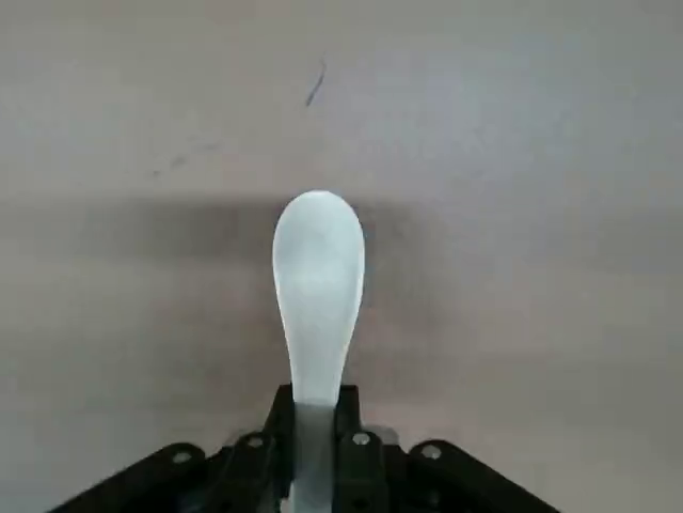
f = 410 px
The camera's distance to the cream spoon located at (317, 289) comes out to 142 mm.
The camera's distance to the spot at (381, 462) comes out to 98 mm.
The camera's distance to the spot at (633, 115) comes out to 188 mm.
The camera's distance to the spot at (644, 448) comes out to 217 mm.
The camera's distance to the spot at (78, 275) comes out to 212 mm.
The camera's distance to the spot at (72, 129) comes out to 198 mm.
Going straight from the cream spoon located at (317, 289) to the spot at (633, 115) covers 167 mm.
